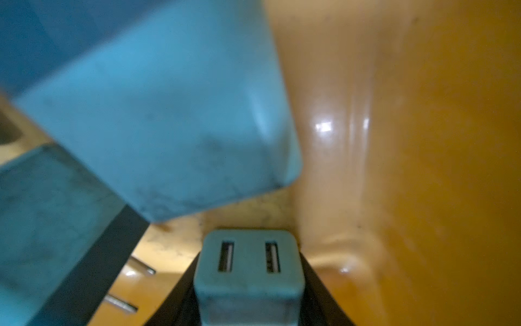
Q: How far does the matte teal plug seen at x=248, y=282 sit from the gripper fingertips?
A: Distance is 1.0 in.
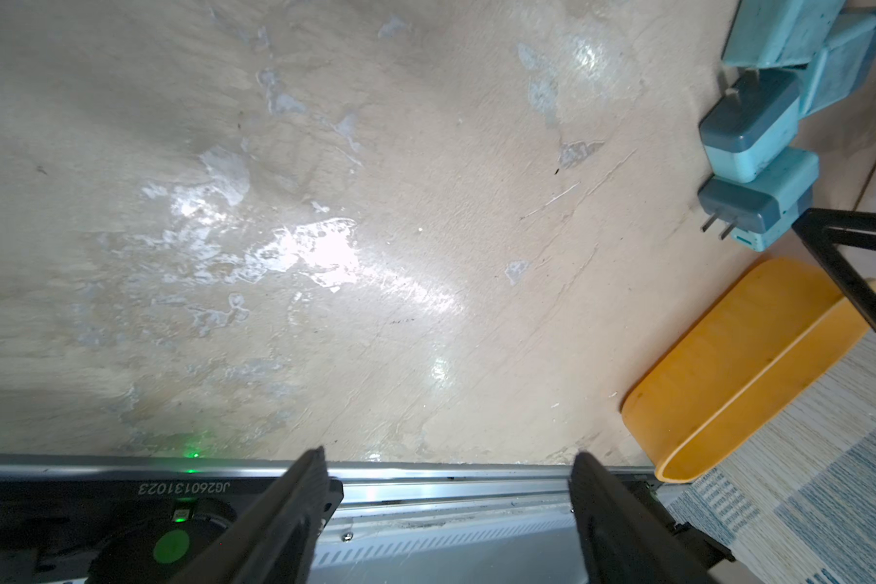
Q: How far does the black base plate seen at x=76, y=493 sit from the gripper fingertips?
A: Distance is 8.2 in.
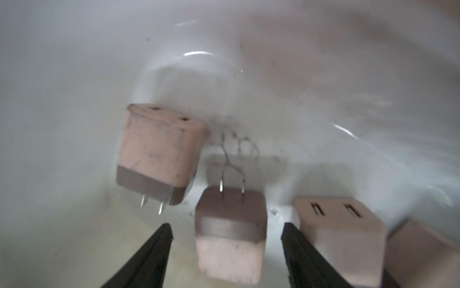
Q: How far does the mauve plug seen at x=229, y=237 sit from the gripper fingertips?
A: Distance is 0.3 in.
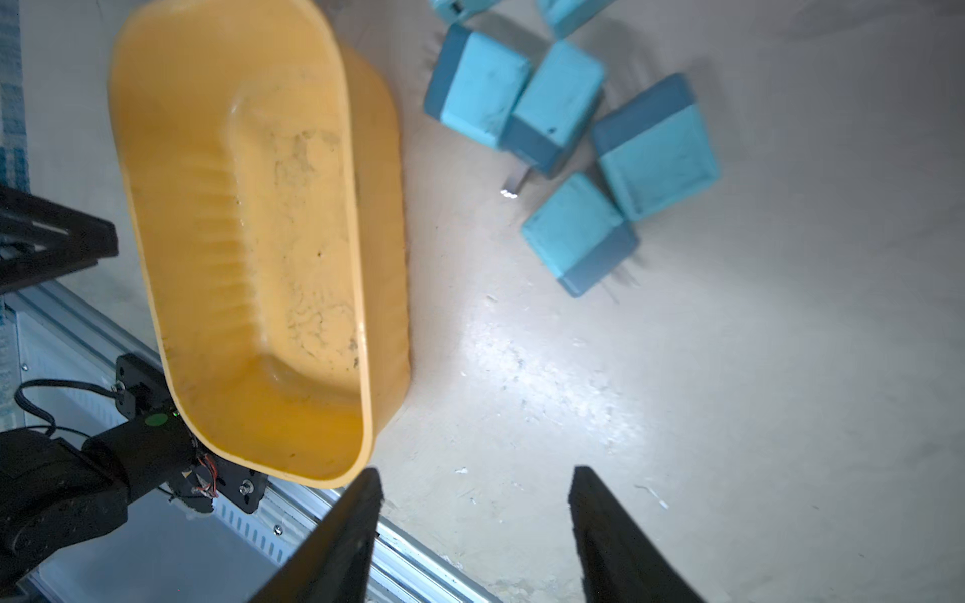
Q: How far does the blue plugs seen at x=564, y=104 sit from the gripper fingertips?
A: Distance is 5.4 in.
